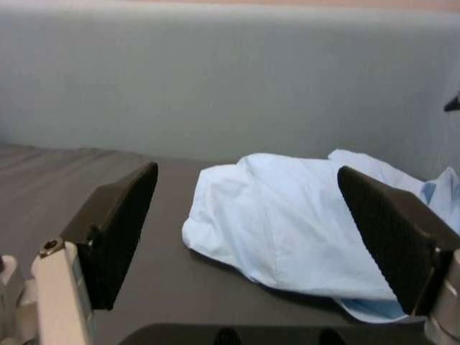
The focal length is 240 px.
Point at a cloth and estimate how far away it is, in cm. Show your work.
Position in the image: (270, 215)
Edges: (309, 294), (334, 151)
Span in the image = √((334 - 309)² + (294 - 151)²) = 145 px
True span ≈ 28.5 cm
Depth = focal length · true span / span in the image = 240 · 28.5 / 145 = 47.2 cm
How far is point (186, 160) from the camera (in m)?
0.772
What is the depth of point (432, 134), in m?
0.728
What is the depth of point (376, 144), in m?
0.755
